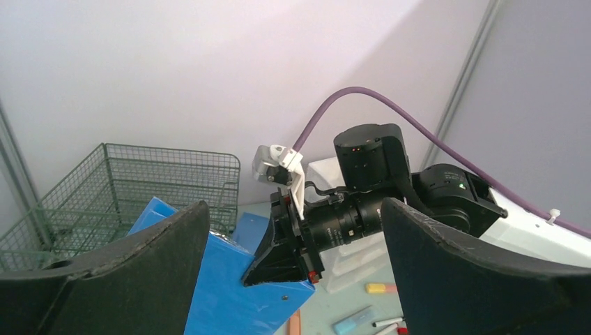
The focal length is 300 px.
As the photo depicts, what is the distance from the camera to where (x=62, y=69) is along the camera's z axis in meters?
0.578

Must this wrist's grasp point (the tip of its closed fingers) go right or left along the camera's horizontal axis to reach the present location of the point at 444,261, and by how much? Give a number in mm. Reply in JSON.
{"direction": "right", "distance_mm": 44}

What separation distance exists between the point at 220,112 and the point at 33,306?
28.38 inches

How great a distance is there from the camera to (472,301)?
0.235ft

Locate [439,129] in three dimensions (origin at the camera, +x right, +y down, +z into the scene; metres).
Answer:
(0.503, -0.139, 1.054)

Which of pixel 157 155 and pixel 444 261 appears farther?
pixel 157 155

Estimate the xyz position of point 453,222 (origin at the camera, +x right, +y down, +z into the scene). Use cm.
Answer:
(14.8, 5.1, 28.3)

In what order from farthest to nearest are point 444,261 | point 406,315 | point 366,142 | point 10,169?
1. point 10,169
2. point 366,142
3. point 406,315
4. point 444,261

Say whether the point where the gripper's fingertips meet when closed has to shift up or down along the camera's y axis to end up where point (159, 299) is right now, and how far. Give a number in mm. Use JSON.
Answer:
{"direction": "down", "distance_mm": 24}

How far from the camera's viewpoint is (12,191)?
2.063ft

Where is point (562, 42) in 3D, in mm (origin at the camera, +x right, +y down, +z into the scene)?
(652, -310, 730)

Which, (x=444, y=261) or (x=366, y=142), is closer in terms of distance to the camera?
(x=444, y=261)

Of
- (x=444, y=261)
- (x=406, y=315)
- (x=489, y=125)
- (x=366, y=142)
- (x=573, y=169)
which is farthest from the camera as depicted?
(x=489, y=125)

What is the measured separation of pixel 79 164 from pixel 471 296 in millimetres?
822

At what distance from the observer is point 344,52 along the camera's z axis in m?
0.771

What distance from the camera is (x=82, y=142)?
0.662 metres

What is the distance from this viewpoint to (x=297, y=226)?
0.301 m

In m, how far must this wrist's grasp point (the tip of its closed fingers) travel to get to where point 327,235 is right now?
0.185

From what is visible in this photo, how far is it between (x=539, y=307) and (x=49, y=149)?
835 millimetres

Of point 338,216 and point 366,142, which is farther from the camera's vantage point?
point 338,216

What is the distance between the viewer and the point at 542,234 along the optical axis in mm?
285

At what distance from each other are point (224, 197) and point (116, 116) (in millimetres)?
324

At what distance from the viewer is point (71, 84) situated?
596mm

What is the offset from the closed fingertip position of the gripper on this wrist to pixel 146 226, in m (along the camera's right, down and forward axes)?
(-0.154, 0.042, 0.159)

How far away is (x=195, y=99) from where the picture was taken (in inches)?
27.53

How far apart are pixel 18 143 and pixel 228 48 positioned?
481mm

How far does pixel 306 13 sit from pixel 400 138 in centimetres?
51.7
